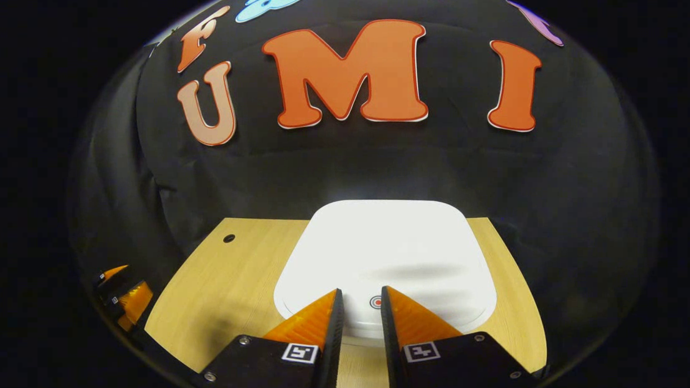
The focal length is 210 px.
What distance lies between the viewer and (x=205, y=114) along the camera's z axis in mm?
458

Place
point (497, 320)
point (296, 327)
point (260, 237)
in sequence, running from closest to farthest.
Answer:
point (296, 327)
point (497, 320)
point (260, 237)

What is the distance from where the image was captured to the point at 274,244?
0.600 m

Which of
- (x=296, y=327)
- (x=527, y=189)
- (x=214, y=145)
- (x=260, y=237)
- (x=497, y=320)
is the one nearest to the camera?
(x=296, y=327)

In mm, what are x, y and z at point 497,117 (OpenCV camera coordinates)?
(326, -201, 312)

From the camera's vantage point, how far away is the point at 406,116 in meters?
0.371

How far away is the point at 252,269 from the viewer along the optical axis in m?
0.503

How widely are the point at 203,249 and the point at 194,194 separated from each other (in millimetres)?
255

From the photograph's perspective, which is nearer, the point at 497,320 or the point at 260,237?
the point at 497,320

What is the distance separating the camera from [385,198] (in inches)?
21.38

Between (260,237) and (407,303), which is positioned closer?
(407,303)

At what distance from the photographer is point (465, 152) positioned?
397 millimetres

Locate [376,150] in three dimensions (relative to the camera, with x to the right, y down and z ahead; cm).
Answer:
(7.1, -11.5, 44.6)

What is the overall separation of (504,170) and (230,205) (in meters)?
0.956

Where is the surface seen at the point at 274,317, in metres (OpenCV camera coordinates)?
(-0.172, 0.316, 0.355)

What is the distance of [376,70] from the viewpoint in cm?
31.2

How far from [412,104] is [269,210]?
0.605 metres

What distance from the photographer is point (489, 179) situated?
428 millimetres

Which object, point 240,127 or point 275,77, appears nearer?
point 275,77

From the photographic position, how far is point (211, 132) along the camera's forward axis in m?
0.501

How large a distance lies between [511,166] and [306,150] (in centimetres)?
53.6

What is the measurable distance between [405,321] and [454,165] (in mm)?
443

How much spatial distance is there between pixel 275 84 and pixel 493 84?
0.473m
